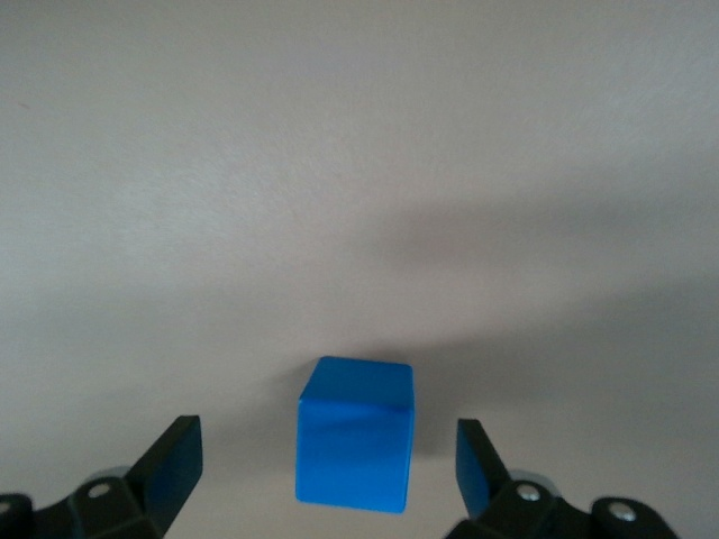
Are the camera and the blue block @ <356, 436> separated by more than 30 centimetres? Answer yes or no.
no
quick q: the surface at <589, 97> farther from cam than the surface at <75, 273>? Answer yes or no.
no
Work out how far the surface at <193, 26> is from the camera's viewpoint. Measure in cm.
20.8
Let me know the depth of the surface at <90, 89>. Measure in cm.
21.8
